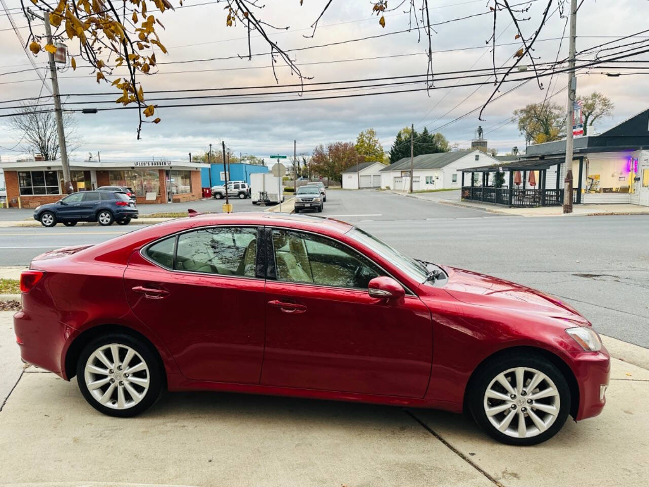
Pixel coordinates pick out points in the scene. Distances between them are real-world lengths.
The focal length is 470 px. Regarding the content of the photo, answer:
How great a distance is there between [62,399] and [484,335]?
11.2 feet

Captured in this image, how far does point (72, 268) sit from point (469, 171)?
38.0 m

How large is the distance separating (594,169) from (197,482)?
111ft

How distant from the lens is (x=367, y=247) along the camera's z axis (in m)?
3.63

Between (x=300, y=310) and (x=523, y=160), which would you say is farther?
(x=523, y=160)

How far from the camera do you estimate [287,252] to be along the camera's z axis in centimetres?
361

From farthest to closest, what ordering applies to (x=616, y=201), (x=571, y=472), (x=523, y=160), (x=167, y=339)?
(x=523, y=160), (x=616, y=201), (x=167, y=339), (x=571, y=472)

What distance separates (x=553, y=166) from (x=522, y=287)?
35.2m

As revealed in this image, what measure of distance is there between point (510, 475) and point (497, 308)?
3.44ft

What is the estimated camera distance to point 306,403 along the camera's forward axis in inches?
154

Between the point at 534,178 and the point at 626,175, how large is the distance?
8.90 meters

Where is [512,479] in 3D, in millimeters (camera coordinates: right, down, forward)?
(1147, 1437, 2881)

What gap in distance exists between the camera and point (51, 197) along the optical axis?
131 feet

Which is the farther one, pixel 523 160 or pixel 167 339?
pixel 523 160

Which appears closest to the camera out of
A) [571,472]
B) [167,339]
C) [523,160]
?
[571,472]

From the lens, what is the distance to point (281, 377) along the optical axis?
136 inches

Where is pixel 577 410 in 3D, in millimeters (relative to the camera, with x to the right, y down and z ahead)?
(1751, 1157, 3277)

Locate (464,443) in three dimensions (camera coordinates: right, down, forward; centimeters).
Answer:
(97, 139, 328)

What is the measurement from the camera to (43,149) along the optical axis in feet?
185

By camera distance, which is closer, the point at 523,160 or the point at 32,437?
the point at 32,437

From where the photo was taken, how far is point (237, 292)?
3447 mm

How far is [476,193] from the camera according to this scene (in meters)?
37.2

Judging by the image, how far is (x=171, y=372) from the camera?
3.55 m
